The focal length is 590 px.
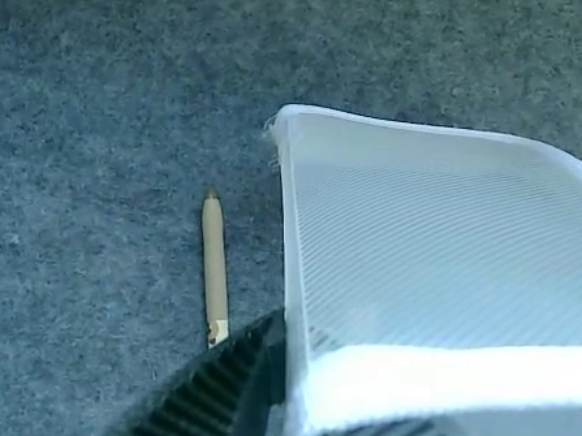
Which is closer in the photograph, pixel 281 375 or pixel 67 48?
pixel 281 375

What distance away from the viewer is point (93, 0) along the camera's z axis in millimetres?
341

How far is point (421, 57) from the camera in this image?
1.092ft

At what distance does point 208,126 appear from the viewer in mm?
328

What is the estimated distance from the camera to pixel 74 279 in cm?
31.4

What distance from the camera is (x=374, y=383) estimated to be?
3.74 inches

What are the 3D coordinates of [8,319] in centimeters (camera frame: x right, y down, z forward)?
(-14.8, 5.3, 31.2)

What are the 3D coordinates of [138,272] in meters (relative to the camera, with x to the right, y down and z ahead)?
(-0.081, 0.029, 0.314)

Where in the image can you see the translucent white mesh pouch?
[474,255]

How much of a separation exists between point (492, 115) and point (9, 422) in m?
0.304

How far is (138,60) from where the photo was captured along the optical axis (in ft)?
1.097

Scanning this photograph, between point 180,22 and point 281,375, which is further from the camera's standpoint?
point 180,22

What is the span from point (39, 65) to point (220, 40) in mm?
101

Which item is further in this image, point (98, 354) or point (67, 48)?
point (67, 48)

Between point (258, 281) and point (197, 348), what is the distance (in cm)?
4.7

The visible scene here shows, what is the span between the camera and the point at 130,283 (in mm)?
314

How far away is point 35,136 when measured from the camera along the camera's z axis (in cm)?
32.8

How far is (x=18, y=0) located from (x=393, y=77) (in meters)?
0.215
